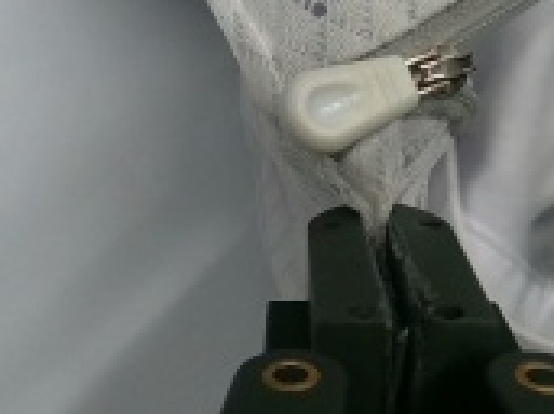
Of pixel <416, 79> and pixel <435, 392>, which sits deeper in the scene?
Pixel <416, 79>

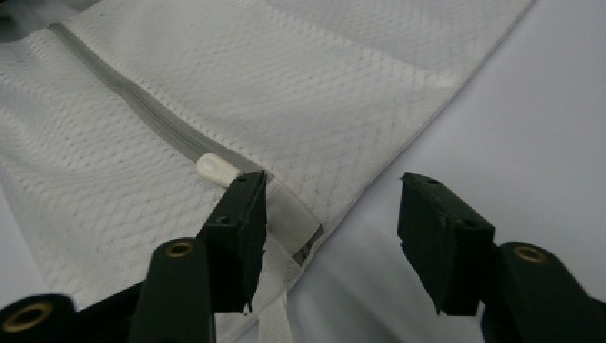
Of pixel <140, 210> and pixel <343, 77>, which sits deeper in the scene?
Pixel <343, 77>

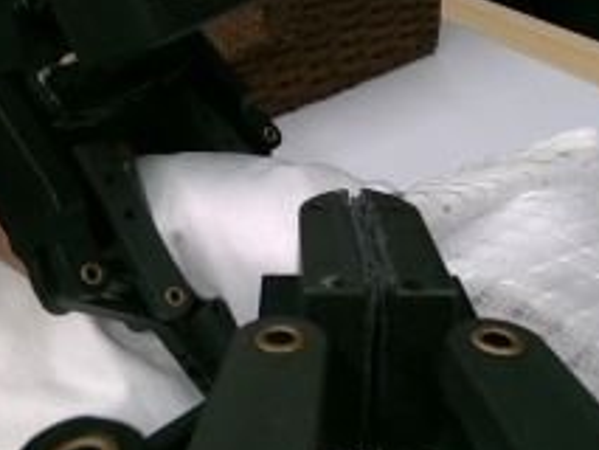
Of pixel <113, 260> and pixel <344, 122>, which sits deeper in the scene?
Pixel <344, 122>

